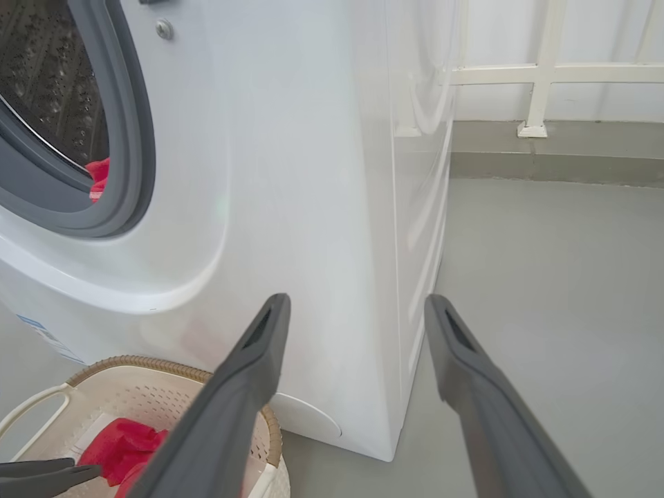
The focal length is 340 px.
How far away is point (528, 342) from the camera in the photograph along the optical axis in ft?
1.662

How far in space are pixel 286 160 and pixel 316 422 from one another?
306 millimetres

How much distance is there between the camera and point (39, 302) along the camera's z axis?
441 mm

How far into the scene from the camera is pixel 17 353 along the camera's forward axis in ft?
2.171

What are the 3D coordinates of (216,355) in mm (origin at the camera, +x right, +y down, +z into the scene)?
(-119, 109, 344)

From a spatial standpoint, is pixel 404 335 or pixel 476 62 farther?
pixel 476 62

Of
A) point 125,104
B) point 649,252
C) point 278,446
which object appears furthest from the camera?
point 649,252

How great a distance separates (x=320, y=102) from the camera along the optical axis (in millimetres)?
149

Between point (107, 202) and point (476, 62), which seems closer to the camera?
point (107, 202)

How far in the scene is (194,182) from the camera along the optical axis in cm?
23.1

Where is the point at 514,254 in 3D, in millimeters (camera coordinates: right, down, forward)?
(371, 12, 674)

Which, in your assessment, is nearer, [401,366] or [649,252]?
[401,366]

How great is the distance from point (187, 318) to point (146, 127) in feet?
0.561

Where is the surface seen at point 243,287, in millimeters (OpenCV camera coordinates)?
(-66, 29, 253)

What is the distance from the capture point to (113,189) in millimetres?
263

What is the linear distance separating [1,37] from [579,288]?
963mm

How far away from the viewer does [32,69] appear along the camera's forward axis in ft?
1.668

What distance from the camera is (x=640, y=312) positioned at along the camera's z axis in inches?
20.27

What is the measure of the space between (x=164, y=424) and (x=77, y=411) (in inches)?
4.36

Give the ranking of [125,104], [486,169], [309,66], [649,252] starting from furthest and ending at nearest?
[486,169]
[649,252]
[125,104]
[309,66]

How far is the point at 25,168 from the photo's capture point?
0.371 m

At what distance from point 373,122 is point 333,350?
17.3 cm
